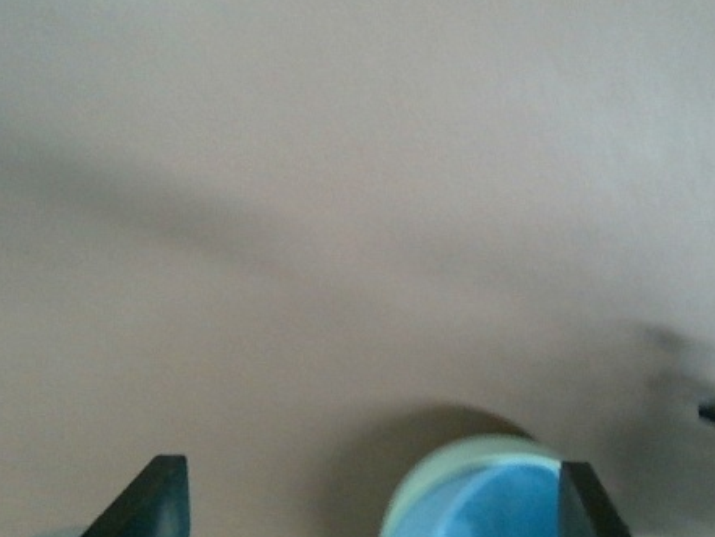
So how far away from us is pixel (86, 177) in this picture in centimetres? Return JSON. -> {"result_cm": 32.3}
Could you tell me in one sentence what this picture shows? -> A blurry view of a plain greyish surface with shadows on it, with dark gripper fingers and part of a rounded blue and pale green object at the bottom edge.
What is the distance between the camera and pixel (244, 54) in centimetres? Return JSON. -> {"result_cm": 30.7}
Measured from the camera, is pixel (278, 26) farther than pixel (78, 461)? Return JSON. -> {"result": false}
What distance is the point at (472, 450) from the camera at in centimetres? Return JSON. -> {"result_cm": 33.7}
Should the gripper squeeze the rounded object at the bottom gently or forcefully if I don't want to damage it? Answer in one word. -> Gently
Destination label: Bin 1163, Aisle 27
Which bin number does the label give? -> The label gives bin number 1163.
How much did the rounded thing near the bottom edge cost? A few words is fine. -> Can't tell from the photo.
